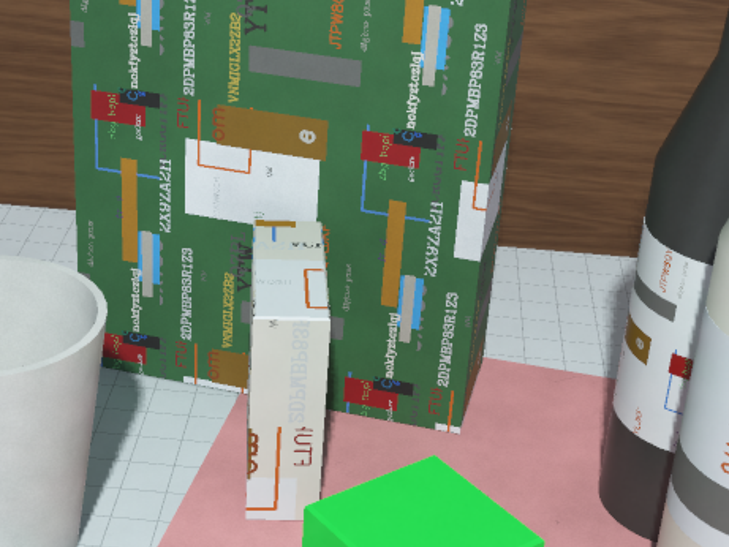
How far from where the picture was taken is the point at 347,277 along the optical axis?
1.862ft

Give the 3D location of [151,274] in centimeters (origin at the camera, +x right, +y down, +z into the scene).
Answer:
(-8.7, 0.0, 58.8)

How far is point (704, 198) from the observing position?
47.5 centimetres

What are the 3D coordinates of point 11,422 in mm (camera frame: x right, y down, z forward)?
(-109, 46, 446)

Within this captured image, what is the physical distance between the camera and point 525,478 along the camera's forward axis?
0.566 m

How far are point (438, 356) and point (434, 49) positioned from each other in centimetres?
12.6

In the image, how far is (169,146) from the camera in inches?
22.02

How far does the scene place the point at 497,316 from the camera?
0.679m

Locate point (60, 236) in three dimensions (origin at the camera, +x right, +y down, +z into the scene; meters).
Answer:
(-0.151, -0.019, 0.721)

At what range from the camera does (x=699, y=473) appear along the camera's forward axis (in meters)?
0.464

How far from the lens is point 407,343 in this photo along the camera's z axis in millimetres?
575

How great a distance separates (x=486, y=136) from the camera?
0.528 metres

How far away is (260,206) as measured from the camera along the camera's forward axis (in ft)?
1.844
